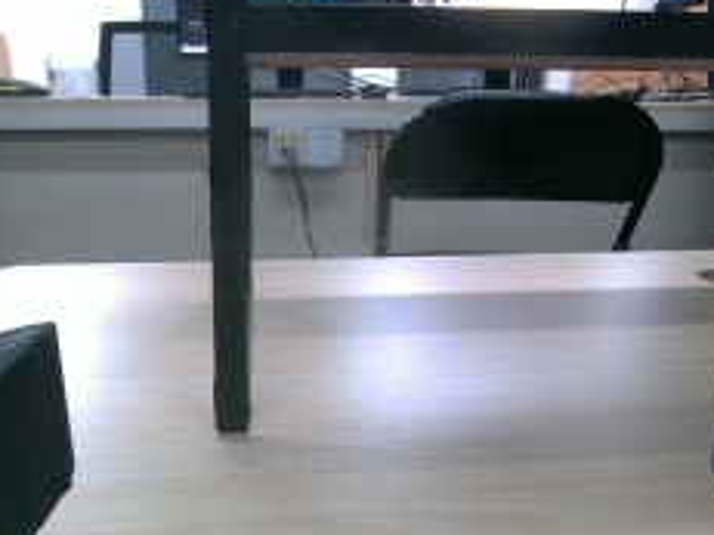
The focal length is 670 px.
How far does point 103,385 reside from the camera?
0.33 m

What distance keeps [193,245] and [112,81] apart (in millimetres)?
914

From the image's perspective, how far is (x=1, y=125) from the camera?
1.39 metres

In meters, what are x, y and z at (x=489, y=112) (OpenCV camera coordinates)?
(0.196, -0.228, 1.021)

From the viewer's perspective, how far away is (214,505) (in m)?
0.24

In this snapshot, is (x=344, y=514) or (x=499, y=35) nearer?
(x=344, y=514)

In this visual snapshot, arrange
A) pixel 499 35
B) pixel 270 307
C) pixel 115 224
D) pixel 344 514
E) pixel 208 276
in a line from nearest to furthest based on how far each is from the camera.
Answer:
pixel 344 514, pixel 499 35, pixel 270 307, pixel 208 276, pixel 115 224

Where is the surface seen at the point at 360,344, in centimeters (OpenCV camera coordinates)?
(0.1, 4.5, 39.1)

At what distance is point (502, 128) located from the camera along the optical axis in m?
1.03

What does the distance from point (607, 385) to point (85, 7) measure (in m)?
3.66

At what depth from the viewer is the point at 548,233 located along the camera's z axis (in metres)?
1.60

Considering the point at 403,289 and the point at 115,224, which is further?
the point at 115,224

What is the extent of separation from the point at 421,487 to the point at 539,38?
180 mm

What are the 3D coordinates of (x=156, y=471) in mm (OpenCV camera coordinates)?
(-79, 80, 257)

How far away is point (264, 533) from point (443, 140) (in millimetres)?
877

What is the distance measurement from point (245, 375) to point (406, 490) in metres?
0.08

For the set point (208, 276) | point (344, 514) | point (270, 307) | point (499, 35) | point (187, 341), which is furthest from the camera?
point (208, 276)

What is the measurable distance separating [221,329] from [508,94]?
86.0cm

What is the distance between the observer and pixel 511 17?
0.880 feet

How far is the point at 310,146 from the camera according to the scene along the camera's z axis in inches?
60.66

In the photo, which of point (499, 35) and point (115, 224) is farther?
point (115, 224)

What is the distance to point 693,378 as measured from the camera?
36.0 centimetres

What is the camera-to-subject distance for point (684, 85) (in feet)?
6.45
